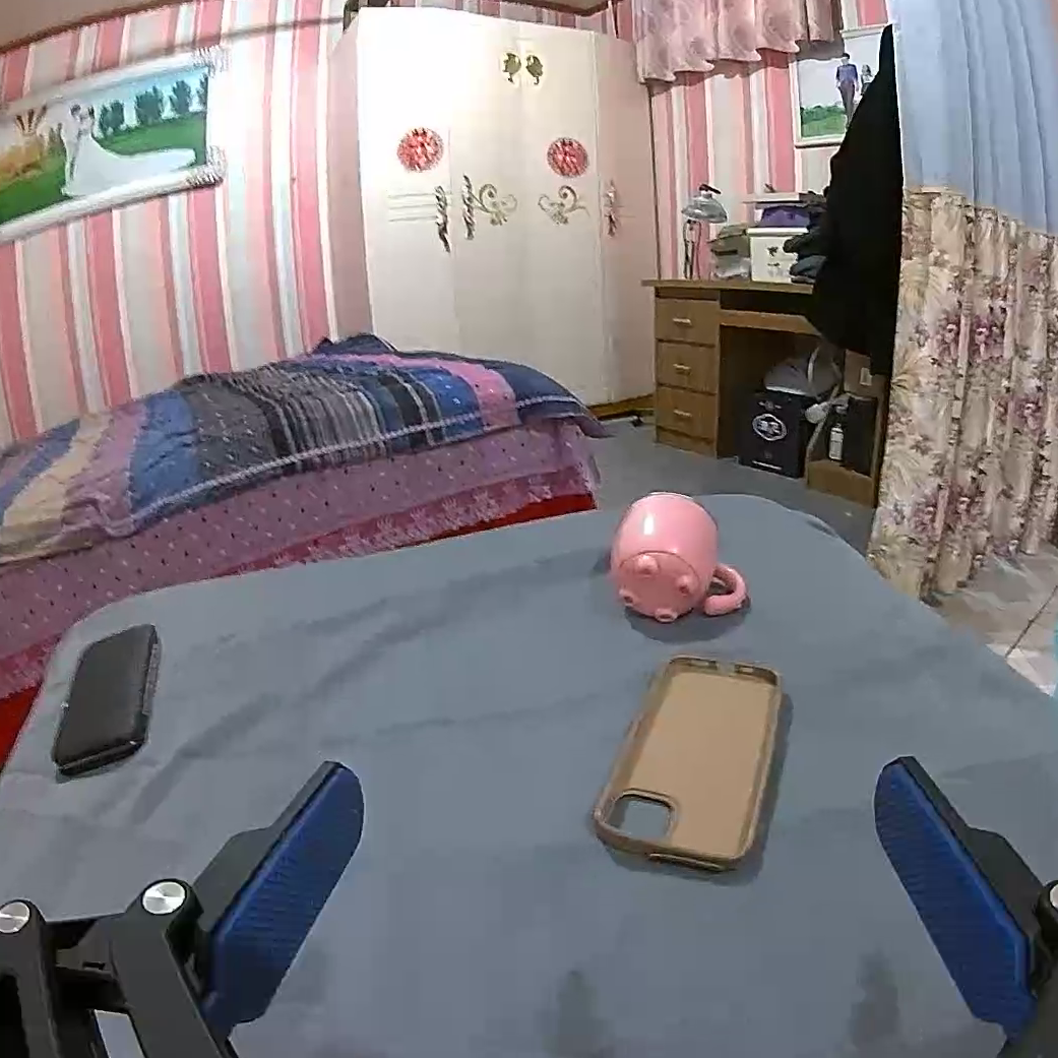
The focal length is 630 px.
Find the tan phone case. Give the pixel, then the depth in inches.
(692, 764), 12.6 inches
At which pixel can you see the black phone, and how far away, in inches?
(108, 698), 13.4 inches
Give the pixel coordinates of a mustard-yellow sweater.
mustard-yellow sweater not found
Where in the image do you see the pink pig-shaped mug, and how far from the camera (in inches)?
(667, 561), 16.8 inches
